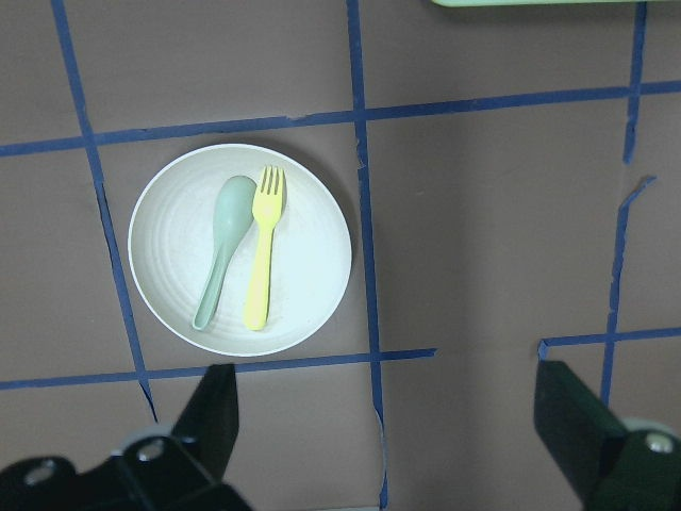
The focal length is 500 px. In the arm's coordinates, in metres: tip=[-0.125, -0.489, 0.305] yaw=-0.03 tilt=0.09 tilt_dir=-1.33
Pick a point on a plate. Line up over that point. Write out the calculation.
Plate: at (171, 224)
Where the gripper would land: (361, 199)
Offset right in the picture ~ -0.175 m
Offset up in the picture ~ -0.018 m
Picture right, in the arm's axes = (cos(yaw), sin(yaw)) = (cos(-0.03), sin(-0.03)) = (1.000, -0.030)
Picture up, in the arm's axes = (-sin(yaw), cos(yaw)) = (0.030, 1.000)
Move = offset right * picture right + offset up * picture up = -0.175 * (1.000, -0.030) + (-0.018) * (0.030, 1.000) = (-0.176, -0.013) m
New position = tip + move = (-0.125, -0.489) + (-0.176, -0.013) = (-0.301, -0.502) m
Length of the move = sqrt((-0.176)**2 + (-0.013)**2) = 0.176 m
Already lined up (within 0.02 m)? 0.176 >= 0.02, so no
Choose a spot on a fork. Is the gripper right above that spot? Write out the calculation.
Fork: at (268, 201)
Where the gripper would land: (361, 199)
Offset right in the picture ~ -0.081 m
Offset up in the picture ~ 0.004 m
Picture right, in the arm's axes = (cos(yaw), sin(yaw)) = (cos(-0.03), sin(-0.03)) = (1.000, -0.030)
Picture up, in the arm's axes = (-sin(yaw), cos(yaw)) = (0.030, 1.000)
Move = offset right * picture right + offset up * picture up = -0.081 * (1.000, -0.030) + 0.004 * (0.030, 1.000) = (-0.081, 0.006) m
New position = tip + move = (-0.125, -0.489) + (-0.081, 0.006) = (-0.206, -0.483) m
Length of the move = sqrt((-0.081)**2 + 0.006**2) = 0.081 m
Lined up (within 0.02 m)? 0.081 >= 0.02, so no
